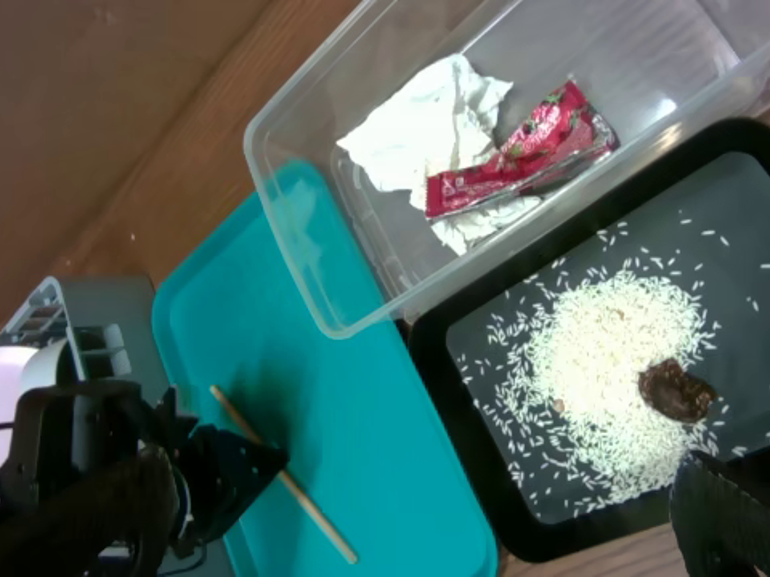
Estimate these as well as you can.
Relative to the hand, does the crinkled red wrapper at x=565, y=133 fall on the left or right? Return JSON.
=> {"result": "right"}
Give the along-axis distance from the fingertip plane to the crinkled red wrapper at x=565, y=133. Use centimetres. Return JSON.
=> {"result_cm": 29.0}
